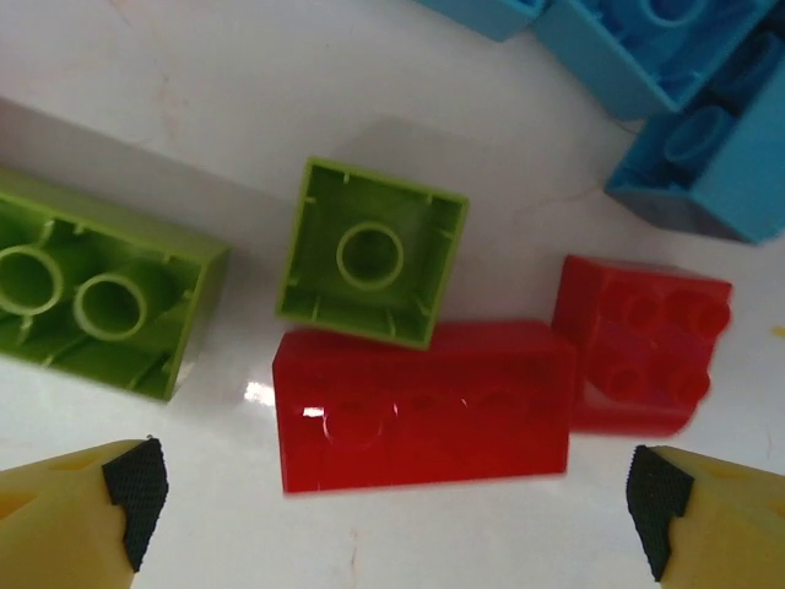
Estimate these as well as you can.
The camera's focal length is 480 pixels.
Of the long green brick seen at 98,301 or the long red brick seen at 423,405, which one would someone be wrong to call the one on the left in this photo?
the long red brick
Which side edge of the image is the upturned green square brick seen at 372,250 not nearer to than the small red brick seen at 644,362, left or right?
right
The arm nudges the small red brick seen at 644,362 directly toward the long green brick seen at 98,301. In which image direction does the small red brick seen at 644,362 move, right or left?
left
